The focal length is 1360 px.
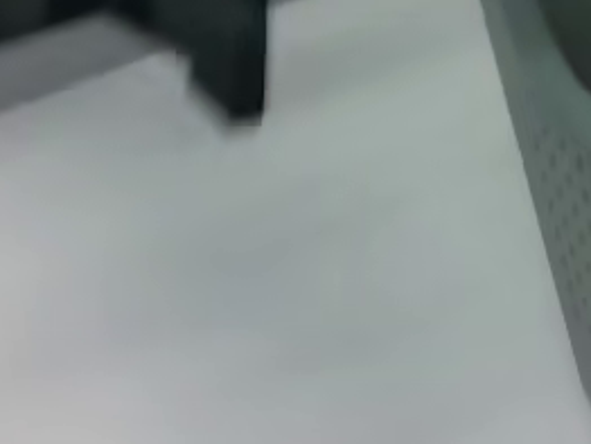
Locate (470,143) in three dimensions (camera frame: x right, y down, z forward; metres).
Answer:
(0.079, -0.036, 0.614)

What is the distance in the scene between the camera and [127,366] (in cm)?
55.6

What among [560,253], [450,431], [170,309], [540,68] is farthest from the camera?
[170,309]

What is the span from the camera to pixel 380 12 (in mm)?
747

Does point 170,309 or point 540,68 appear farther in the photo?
point 170,309

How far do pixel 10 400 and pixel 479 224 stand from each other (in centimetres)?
20.3

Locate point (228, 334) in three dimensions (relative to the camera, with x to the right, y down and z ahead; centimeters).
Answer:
(-2.7, 4.5, 55.3)

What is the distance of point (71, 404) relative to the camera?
54.6 cm

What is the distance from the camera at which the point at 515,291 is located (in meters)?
0.523

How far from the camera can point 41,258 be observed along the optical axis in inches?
25.16

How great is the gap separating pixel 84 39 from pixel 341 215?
13.26 inches

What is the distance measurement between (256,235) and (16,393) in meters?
0.121

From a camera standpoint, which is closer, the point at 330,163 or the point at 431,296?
the point at 431,296

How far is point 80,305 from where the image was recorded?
59.9 centimetres

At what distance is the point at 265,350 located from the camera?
0.539 metres

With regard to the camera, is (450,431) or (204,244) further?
(204,244)

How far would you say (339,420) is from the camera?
495 mm

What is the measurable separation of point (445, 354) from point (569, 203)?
14.5 centimetres

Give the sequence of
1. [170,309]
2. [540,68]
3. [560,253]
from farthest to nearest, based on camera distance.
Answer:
[170,309]
[560,253]
[540,68]

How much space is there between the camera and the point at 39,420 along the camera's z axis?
54.4 centimetres

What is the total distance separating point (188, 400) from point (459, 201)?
144 mm

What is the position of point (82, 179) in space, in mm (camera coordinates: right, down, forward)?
(-107, -22, 690)

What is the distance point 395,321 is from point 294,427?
0.061 metres
